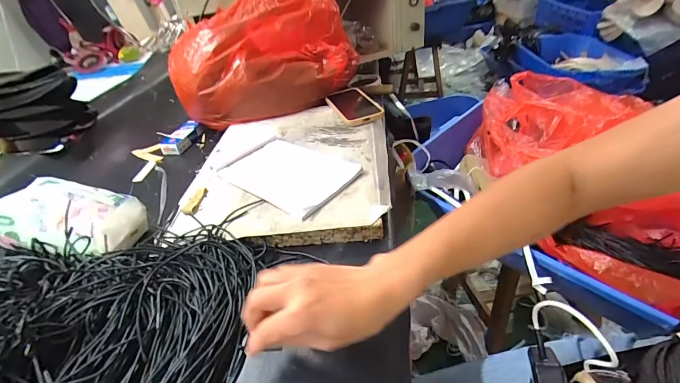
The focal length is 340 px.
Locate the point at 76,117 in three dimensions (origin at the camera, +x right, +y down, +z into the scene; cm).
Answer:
(-56.5, -15.8, 73.6)

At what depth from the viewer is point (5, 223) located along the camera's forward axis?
422 millimetres

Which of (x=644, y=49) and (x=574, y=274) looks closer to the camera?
(x=574, y=274)

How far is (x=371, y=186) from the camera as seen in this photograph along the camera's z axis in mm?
483

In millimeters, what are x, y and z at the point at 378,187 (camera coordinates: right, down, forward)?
(53, -6, 476)

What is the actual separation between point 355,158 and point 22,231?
443 millimetres

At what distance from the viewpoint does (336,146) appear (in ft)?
1.934

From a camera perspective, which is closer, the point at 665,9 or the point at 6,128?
the point at 6,128

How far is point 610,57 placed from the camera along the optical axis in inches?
68.19

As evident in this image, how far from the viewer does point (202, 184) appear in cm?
54.0

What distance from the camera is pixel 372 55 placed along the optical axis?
1.042 m

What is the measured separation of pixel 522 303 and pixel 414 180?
65.4 centimetres

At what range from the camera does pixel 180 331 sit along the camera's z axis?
13.10 inches

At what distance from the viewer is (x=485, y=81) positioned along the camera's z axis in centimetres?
236.3

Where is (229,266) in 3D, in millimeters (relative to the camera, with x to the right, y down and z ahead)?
(-125, 84, 390)

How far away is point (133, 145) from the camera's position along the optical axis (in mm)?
756

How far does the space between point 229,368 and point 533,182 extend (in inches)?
12.98

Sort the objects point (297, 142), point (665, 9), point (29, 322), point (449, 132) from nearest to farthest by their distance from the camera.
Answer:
point (29, 322)
point (297, 142)
point (449, 132)
point (665, 9)

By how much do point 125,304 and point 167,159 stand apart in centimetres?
42.9

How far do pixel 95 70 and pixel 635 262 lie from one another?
1.509 metres

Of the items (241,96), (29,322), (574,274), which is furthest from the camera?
(241,96)

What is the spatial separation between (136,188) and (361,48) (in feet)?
2.454
